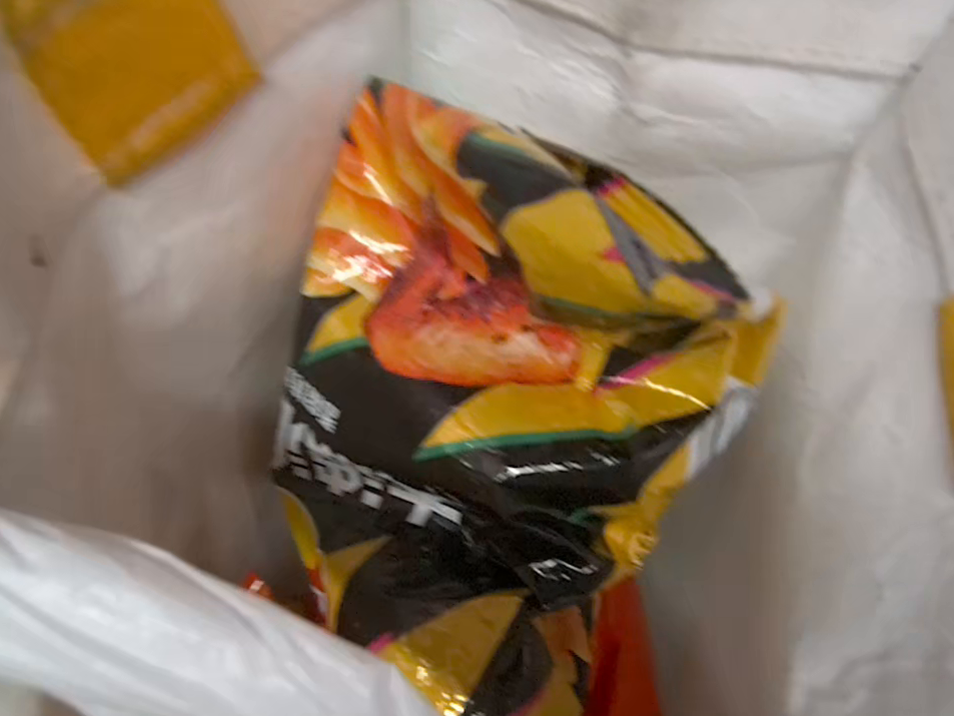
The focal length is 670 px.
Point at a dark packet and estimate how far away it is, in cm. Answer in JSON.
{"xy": [520, 349], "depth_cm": 15.2}
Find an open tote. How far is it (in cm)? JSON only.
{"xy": [883, 349], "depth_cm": 14.3}
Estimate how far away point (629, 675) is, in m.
0.196
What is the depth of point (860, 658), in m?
0.129
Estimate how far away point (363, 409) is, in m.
0.164
